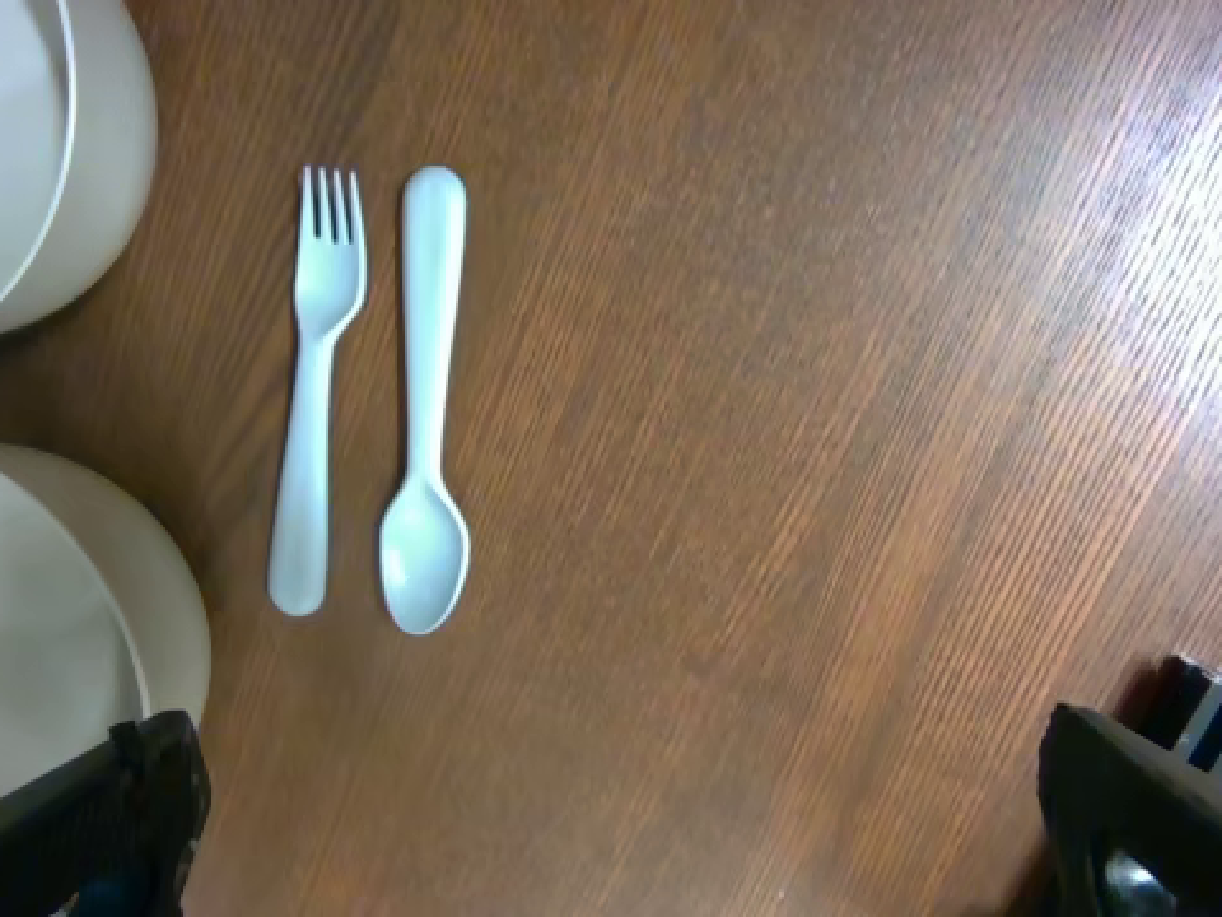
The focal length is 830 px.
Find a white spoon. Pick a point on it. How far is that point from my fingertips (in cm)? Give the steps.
Where the fingertips would meet: at (599, 759), depth: about 9.5 cm
White spoon: at (423, 543), depth: about 29.6 cm
Forward = object depth - fingertip depth = 29.6 - 9.5 = 20.1 cm
Right of the fingertips: about -6.3 cm
Down from the fingertips: about -0.3 cm
Straight-line distance = sqrt(forward^2 + right^2 + down^2) = sqrt(20.1^2 + (-6.3)^2 + (-0.3)^2) = 21.1 cm
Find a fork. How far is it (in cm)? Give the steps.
Location: (329, 289)
Edges: (301, 616), (339, 171)
Apparent size = sqrt((339 - 301)^2 + (616 - 171)^2) = 447 px
Actual size: about 16.0 cm
Distance = focal length * actual size / apparent size = 830 * 16.0 / 447 = 29.7 cm
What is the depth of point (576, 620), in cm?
30.1
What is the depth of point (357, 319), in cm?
29.4
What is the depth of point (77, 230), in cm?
24.6
